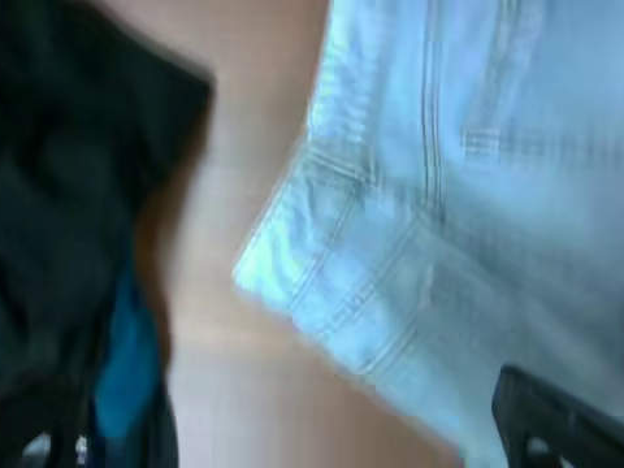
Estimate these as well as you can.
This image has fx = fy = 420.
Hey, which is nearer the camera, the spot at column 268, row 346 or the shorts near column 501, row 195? The shorts near column 501, row 195
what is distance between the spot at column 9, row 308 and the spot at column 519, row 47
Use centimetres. Approx. 36.2 cm
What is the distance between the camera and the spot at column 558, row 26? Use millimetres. Approx. 264 mm
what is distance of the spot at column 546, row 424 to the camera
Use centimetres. Approx. 7.8 cm
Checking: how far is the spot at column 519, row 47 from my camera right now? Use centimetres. Approx. 26.2 cm
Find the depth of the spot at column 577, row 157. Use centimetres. Approx. 26.7 cm
